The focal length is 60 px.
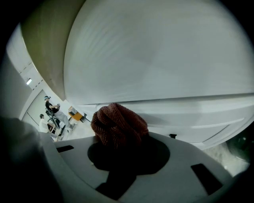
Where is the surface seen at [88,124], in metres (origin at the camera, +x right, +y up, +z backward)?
(-1.108, -0.640, -1.420)

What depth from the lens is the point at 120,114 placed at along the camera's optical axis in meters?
0.07

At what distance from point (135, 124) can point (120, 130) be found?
0.02 meters

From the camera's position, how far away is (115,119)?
0.07 m

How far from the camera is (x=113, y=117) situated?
0.236 feet

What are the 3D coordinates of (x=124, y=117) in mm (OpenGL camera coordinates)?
(-6, -21, -75)

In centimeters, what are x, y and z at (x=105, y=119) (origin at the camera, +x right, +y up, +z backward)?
(-3.1, -2.3, -7.2)

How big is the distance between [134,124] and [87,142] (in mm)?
63

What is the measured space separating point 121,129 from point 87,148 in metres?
0.04

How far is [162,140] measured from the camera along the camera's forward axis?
0.07 metres

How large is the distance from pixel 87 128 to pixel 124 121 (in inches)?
70.17

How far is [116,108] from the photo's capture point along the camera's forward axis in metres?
0.07

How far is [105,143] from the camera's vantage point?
6.2 cm

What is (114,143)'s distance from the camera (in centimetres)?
6.3

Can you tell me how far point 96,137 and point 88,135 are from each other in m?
1.60

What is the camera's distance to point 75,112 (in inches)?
55.63

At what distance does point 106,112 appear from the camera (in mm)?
75
